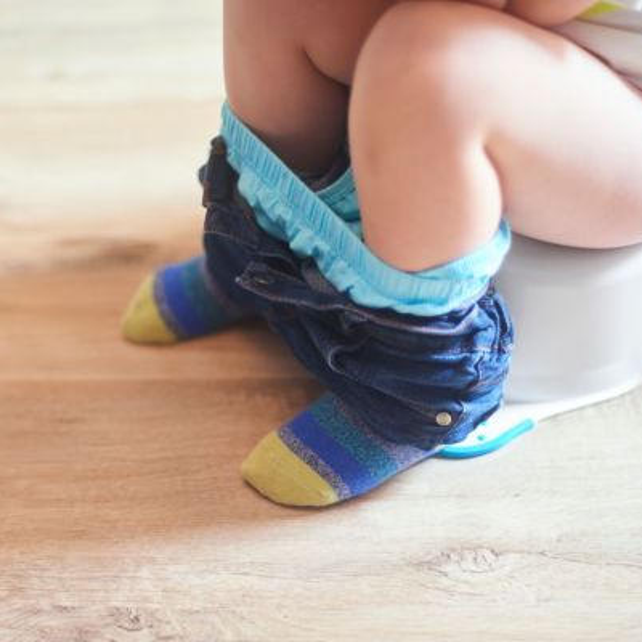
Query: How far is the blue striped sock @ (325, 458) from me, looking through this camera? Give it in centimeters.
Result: Its depth is about 107.3 centimeters.
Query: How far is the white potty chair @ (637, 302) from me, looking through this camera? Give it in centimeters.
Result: Its depth is about 106.8 centimeters.
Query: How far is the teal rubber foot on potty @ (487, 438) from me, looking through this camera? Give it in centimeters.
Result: Its depth is about 109.5 centimeters.
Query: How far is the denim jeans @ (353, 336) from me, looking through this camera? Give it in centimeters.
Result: Its depth is about 104.3 centimeters.
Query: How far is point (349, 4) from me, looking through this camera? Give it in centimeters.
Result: Its depth is about 101.2 centimeters.
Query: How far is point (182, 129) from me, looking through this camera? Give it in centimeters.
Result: Its depth is about 130.9 centimeters.
